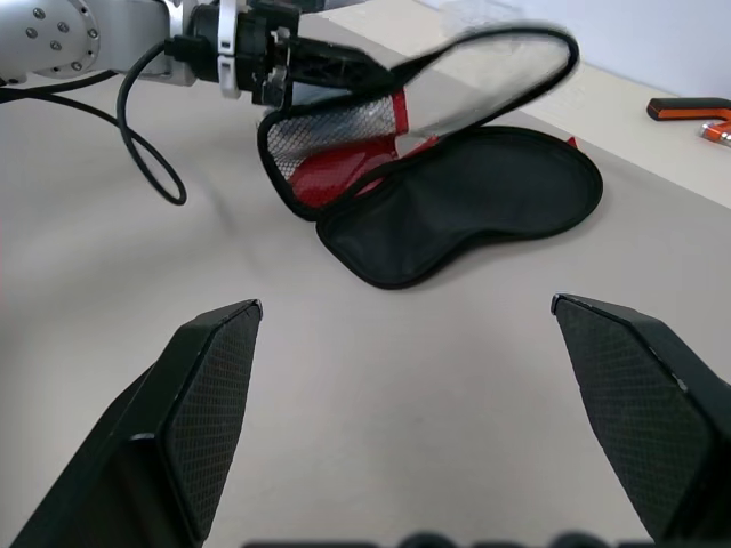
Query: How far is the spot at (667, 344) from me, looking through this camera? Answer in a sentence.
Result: From where the picture was taken, the spot at (667, 344) is about 72 mm away.
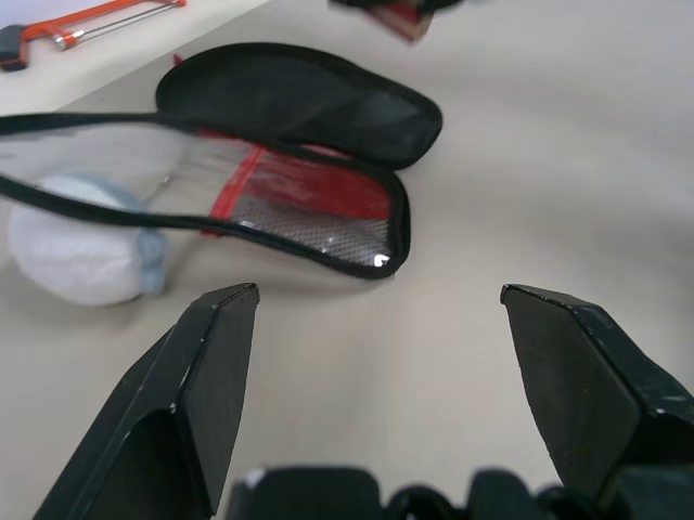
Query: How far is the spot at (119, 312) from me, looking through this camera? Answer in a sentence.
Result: From where the picture was taken, the spot at (119, 312) is about 231 mm away.
